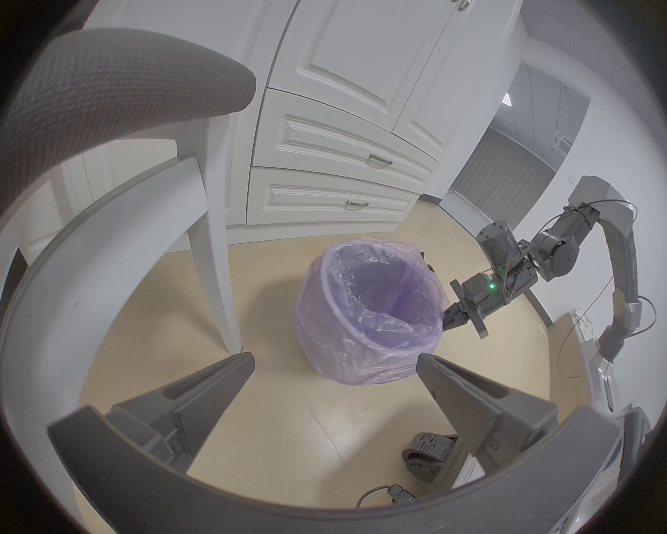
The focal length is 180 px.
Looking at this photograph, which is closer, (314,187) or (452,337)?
(314,187)

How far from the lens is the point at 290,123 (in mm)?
343

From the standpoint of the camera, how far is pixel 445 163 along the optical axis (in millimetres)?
1593

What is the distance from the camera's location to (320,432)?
28.6 centimetres

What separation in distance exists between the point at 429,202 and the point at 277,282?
7.254 feet

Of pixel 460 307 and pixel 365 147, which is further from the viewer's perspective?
pixel 365 147

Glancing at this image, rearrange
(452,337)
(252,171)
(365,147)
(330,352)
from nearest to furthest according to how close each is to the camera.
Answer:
(330,352) < (252,171) < (365,147) < (452,337)

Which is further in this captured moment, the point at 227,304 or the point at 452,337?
the point at 452,337

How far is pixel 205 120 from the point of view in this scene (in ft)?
0.224

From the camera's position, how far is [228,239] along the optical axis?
1.704ft

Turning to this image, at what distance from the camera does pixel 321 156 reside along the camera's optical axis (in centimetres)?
45.0

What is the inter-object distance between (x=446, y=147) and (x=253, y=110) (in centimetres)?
79.6

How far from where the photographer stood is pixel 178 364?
27.2 centimetres

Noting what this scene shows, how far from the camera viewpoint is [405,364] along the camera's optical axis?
21.2 centimetres

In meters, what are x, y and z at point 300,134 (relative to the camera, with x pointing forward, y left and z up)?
(0.377, 0.078, 0.325)

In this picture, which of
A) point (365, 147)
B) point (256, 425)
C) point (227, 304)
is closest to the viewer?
point (227, 304)

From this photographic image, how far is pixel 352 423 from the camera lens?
0.315 m

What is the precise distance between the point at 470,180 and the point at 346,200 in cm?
616.3

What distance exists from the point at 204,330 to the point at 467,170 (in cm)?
679.5

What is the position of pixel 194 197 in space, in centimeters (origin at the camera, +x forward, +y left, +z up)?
(9.1, 8.6, 4.4)

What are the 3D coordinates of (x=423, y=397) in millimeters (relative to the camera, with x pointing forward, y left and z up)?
(397, -250, -357)

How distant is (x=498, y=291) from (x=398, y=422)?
1.212 feet

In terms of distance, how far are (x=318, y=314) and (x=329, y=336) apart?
32 mm
